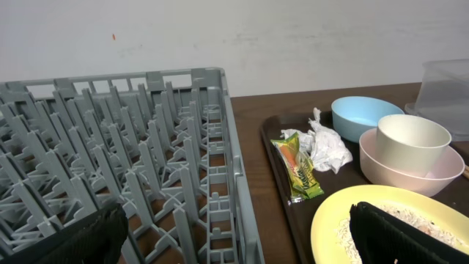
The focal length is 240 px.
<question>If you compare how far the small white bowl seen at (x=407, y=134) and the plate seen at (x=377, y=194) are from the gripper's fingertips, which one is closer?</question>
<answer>the plate</answer>
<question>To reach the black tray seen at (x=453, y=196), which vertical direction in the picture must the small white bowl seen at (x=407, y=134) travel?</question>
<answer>down</answer>
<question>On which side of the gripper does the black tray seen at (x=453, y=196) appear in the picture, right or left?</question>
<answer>right</answer>
